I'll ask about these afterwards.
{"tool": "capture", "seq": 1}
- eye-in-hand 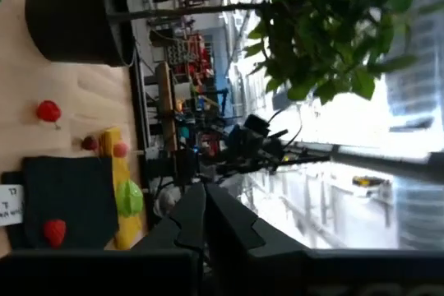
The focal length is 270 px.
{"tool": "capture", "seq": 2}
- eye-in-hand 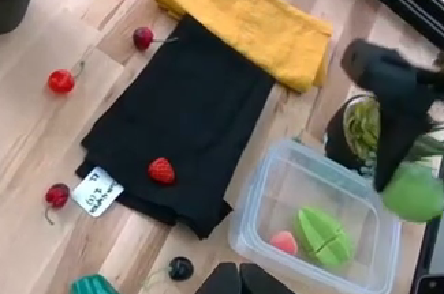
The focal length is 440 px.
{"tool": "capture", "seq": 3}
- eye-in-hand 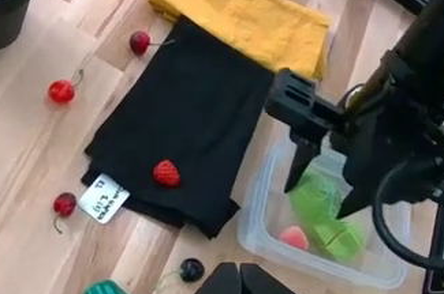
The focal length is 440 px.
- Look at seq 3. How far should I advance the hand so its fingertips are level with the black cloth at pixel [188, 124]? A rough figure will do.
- approximately 40cm
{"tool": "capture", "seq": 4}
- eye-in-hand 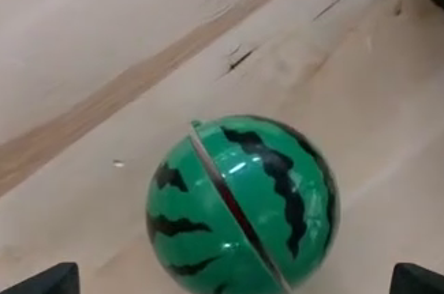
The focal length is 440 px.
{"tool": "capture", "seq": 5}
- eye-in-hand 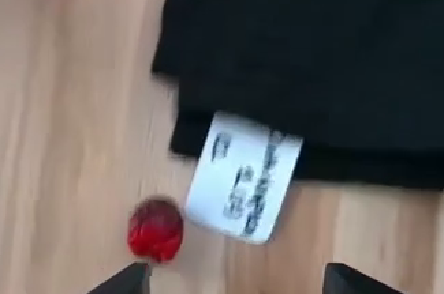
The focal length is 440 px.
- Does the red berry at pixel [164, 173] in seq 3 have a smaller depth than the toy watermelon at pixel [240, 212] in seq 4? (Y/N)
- N
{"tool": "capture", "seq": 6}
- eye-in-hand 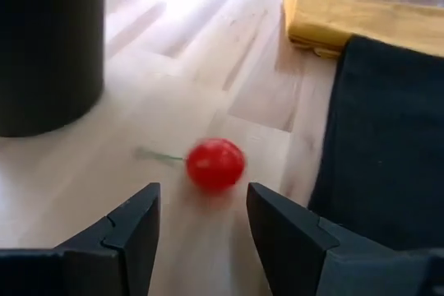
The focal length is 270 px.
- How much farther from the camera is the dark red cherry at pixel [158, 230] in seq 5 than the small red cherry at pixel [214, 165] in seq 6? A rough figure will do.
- 5cm
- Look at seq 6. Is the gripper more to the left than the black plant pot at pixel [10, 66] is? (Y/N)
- N
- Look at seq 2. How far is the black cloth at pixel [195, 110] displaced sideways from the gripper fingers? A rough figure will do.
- left 2cm
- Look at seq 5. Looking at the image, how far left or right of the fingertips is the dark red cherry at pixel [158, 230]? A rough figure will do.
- left 3cm
